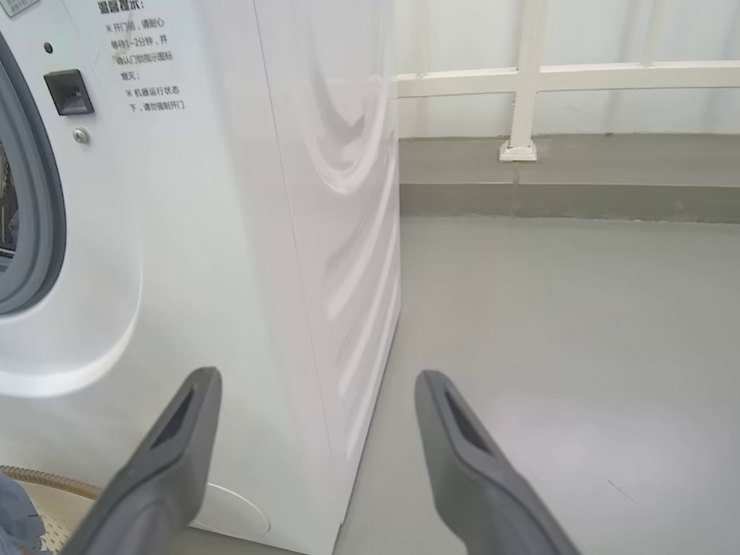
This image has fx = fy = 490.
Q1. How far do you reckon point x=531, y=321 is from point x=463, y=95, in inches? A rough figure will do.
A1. about 18 inches

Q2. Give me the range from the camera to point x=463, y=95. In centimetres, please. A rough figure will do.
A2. about 96 centimetres

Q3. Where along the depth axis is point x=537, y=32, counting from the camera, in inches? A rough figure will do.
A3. about 35 inches

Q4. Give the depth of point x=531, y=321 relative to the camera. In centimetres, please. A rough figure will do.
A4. about 76 centimetres

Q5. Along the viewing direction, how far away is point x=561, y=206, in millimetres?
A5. about 972 millimetres

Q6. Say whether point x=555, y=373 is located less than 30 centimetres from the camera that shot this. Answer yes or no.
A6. no

